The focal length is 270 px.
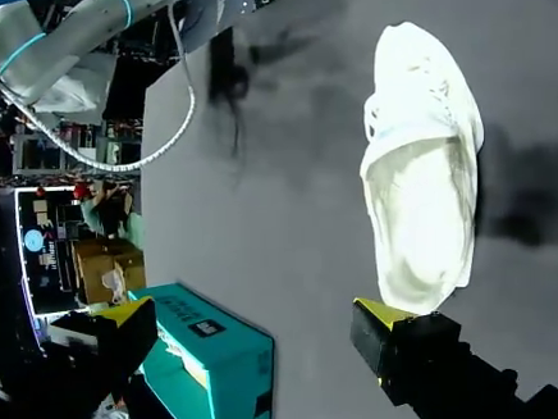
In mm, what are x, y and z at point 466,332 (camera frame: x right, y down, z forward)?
(214, 139, 230)

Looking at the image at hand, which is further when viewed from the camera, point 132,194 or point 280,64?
point 132,194

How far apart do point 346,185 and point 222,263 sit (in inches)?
12.19

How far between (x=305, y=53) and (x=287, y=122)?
0.114 metres

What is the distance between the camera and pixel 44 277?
3.664 meters

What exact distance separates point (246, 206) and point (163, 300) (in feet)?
1.025

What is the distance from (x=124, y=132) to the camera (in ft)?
6.592

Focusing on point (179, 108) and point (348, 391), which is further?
point (179, 108)

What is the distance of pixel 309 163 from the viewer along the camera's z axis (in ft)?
1.231

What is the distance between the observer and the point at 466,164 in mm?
177

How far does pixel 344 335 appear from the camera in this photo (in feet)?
1.126

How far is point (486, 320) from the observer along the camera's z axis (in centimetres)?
21.4

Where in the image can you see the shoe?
(422, 182)

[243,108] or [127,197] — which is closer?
[243,108]

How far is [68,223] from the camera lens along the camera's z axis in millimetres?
3482

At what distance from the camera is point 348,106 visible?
1.067ft

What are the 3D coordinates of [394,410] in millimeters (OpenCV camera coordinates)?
(168, 285, 280)

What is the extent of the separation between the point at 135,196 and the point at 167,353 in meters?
2.965
